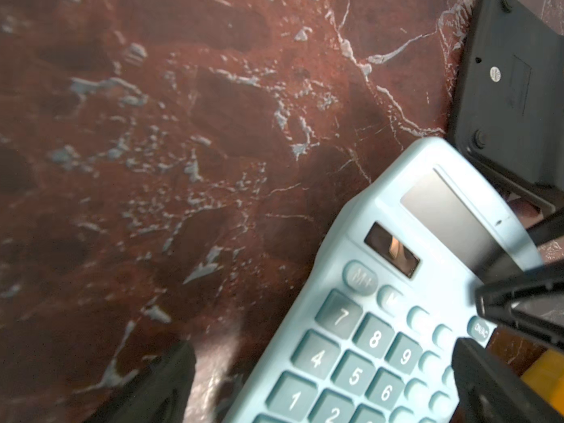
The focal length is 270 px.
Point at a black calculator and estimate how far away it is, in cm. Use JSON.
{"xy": [515, 82], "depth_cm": 18.1}
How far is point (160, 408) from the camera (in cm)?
7.9
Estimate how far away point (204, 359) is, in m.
0.107
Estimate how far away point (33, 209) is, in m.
0.083
